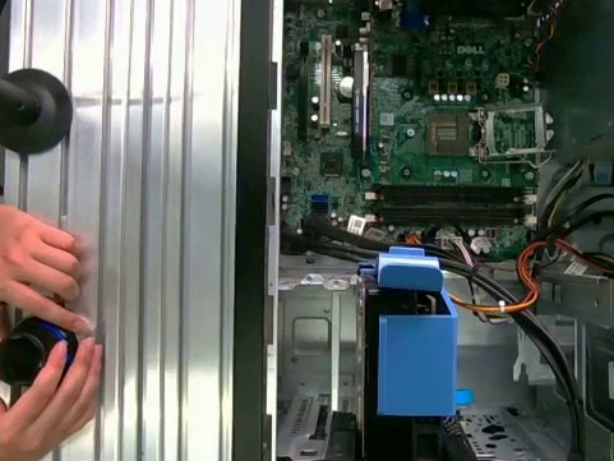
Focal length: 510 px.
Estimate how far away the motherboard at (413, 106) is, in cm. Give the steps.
Physical size ≈ 21.2 cm
Endpoints: (410, 237), (416, 15)
Size in the image = √((416 − 410)² + (237 − 15)²) = 222 px
Distance from the camera = focal length × physical size ÷ size in the image = 510 × 21.2 ÷ 222 = 48.7 cm
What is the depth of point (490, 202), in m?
0.478
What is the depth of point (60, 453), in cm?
47.8
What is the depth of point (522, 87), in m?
0.485
